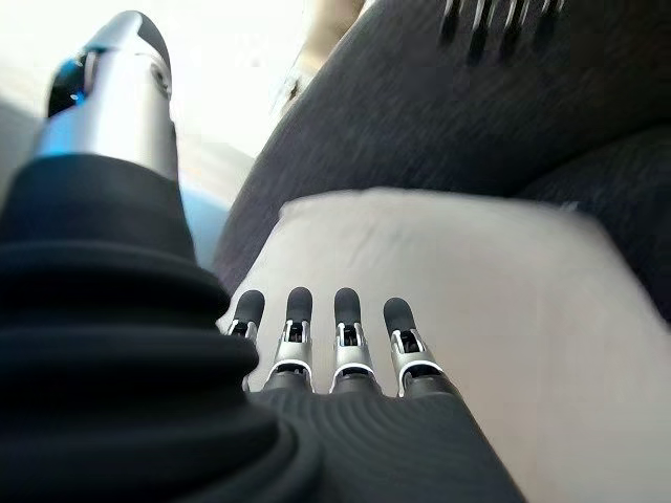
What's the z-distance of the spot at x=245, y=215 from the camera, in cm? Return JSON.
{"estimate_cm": 50.3}

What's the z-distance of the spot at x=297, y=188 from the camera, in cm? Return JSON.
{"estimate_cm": 49.5}

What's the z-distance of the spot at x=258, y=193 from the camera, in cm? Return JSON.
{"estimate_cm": 50.7}

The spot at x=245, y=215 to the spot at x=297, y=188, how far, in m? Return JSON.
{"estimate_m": 0.094}

